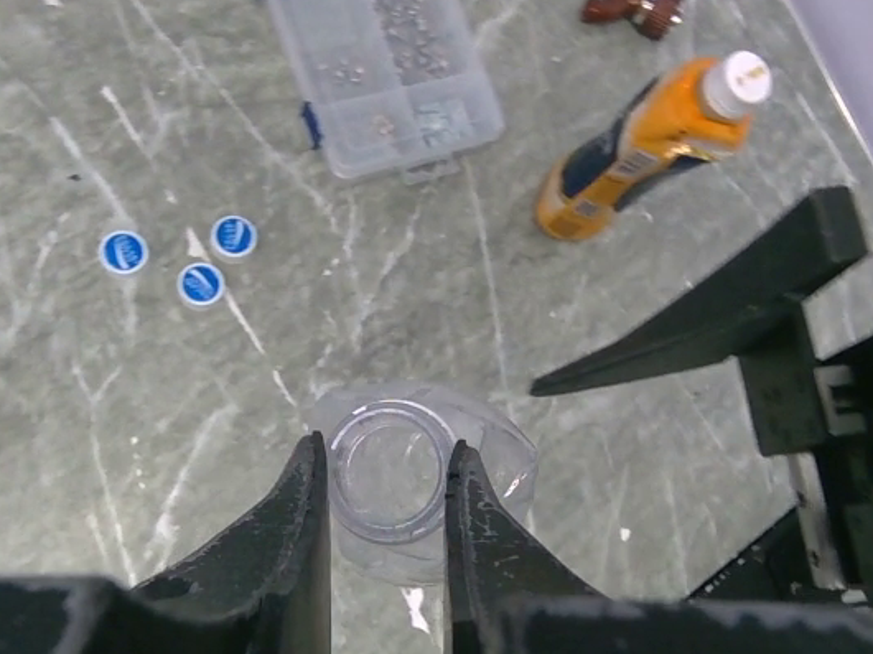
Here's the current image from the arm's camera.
- Rotate the picture 270 degrees clockwise. Does the white cap near (737,86) end up below or above the blue cap near (121,247)?
= above
- If the blue cap near (121,247) were pushed straight toward the orange bottle near (677,127), which way would it move from the camera's view, left or right?
= right
- Would the white cap near (737,86) be in the half of this photo touching the neighbouring image if the neighbour went on the right?
= yes
